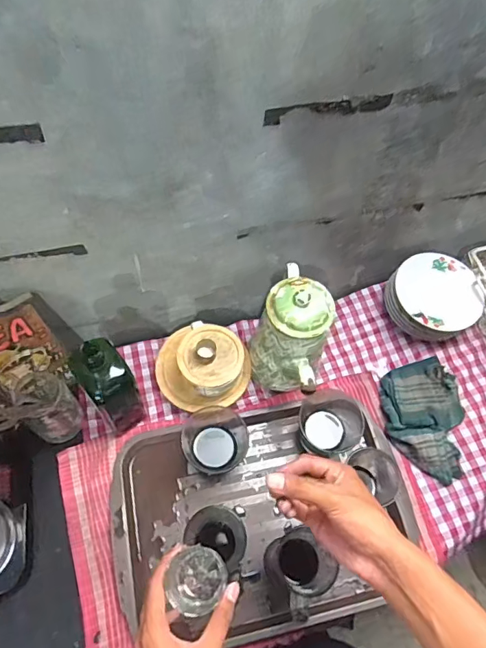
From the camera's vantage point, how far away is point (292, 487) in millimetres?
431

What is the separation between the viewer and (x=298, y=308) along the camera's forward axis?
638 mm

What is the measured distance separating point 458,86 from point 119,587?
2.477ft

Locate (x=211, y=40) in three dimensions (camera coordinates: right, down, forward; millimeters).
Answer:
(-28, -246, 407)

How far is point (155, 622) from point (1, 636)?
13.73 inches

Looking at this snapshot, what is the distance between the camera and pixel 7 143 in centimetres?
44.8

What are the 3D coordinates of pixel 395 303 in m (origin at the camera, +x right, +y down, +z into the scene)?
(0.263, -0.036, 0.807)

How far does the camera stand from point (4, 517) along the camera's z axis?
645 millimetres

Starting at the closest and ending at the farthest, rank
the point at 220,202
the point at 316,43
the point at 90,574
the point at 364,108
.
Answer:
1. the point at 316,43
2. the point at 364,108
3. the point at 220,202
4. the point at 90,574

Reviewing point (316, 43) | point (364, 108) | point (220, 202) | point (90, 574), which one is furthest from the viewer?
point (90, 574)

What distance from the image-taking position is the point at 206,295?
771mm

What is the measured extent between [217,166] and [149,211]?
0.334ft

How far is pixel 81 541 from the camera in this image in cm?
68.6

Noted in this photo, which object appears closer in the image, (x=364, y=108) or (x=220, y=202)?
(x=364, y=108)

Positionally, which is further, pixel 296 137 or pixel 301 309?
pixel 301 309

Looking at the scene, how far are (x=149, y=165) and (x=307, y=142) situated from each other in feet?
0.60

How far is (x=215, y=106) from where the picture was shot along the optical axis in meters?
0.47

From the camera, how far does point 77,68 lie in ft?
1.31

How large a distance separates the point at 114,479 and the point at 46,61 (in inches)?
22.03

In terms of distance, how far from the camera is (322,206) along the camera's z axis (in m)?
0.65

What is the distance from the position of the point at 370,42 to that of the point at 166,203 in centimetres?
27.4

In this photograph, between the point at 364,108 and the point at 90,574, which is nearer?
the point at 364,108

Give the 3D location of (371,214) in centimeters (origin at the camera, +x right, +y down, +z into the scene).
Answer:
(19.1, -16.3, 69.8)
